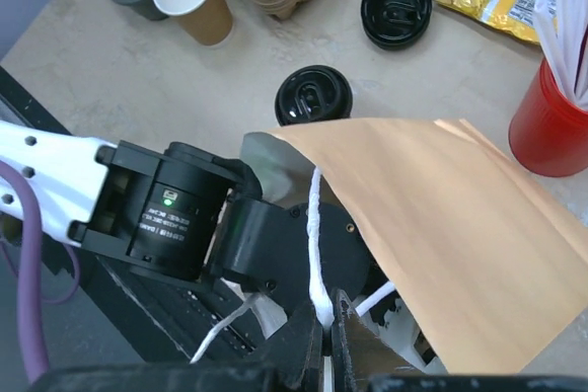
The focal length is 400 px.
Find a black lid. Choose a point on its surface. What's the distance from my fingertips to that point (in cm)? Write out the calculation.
Where the fingertips would meet: at (328, 297), depth ~ 14.9 cm
Black lid: at (392, 22), depth ~ 51.5 cm
Forward = object depth - fingertip depth = 51.5 - 14.9 = 36.6 cm
Right of the fingertips ~ 8.0 cm
Down from the fingertips ~ -31.3 cm
Distance = sqrt(forward**2 + right**2 + down**2) = sqrt(36.6**2 + 8.0**2 + (-31.3)**2) = 48.8 cm
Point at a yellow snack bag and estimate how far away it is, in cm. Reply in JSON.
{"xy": [508, 15], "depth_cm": 48.0}
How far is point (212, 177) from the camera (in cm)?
23.7
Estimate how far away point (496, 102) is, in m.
0.49
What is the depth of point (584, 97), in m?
0.39
